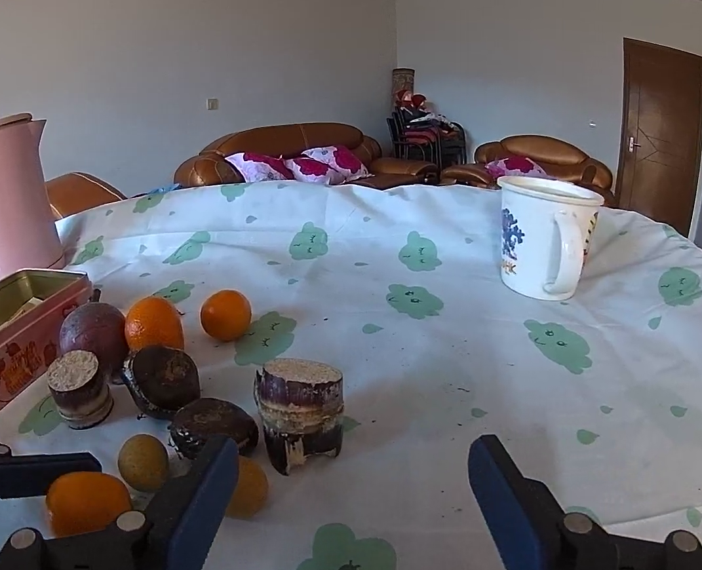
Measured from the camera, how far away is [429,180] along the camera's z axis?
3514 millimetres

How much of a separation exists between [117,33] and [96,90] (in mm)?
440

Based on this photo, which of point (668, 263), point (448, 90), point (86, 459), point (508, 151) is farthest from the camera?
point (448, 90)

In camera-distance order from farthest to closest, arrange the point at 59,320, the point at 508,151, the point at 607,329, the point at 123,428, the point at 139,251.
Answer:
the point at 508,151, the point at 139,251, the point at 607,329, the point at 59,320, the point at 123,428

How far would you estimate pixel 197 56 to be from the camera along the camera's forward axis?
2.513 m

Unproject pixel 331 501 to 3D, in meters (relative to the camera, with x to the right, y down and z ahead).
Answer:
(-0.008, 0.089, 0.148)

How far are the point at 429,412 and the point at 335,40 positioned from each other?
418.0 cm

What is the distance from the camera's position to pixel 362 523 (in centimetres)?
13.8

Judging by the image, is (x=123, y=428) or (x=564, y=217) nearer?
(x=123, y=428)

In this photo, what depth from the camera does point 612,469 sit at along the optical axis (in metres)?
0.150

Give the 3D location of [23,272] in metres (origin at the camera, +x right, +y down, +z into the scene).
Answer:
(-0.341, -0.026, 0.319)

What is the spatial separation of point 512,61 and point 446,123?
3.408ft

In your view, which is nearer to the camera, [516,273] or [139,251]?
[516,273]

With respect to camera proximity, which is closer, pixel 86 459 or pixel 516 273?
pixel 86 459

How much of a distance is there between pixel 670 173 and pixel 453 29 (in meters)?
2.739

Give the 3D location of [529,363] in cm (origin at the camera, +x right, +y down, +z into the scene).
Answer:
(11.4, 4.8, 23.5)

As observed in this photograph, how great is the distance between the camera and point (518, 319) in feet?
0.948

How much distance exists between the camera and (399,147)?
4041 millimetres

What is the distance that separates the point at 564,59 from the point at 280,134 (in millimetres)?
2904

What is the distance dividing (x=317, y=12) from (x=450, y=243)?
3.864m

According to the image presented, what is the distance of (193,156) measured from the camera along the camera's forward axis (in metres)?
2.710

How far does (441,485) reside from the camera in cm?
15.4

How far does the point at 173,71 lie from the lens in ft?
7.876
